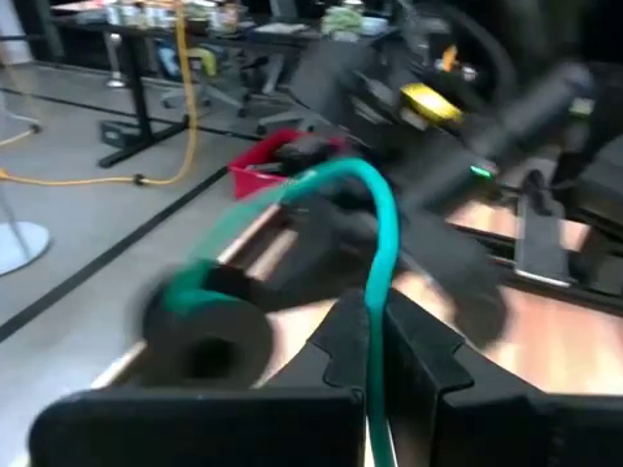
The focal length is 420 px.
Depth to pixel (430, 130), please. Measure in m. 0.20 meters
How far are pixel (179, 157) and pixel (261, 130) from each other in m? 0.63 meters
Pixel (296, 300) vs pixel (129, 55): is the first one farther from the camera? no
how far apart pixel (36, 210) and pixel (566, 118)
Measure in m. 2.42 meters
Find which of pixel (36, 210) and pixel (261, 130) lies farther from the camera. pixel (261, 130)
Depth of pixel (179, 157) from the viewer in m? 2.65 meters
Report the depth value at pixel (566, 118). Measure in m. 0.20 meters
